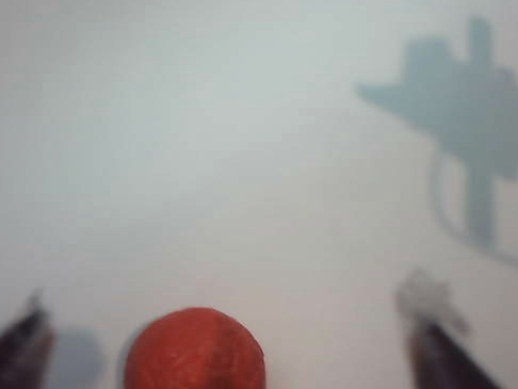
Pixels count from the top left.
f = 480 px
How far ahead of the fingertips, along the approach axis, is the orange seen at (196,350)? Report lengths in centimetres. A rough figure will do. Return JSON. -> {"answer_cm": 9}
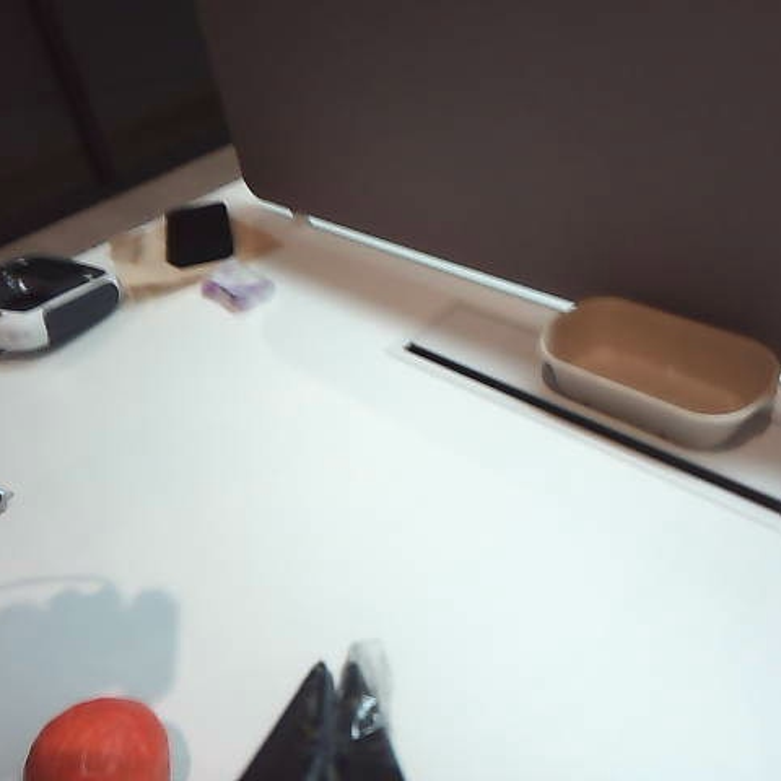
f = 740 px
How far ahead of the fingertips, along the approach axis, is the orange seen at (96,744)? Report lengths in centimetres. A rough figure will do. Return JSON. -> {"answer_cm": 17}
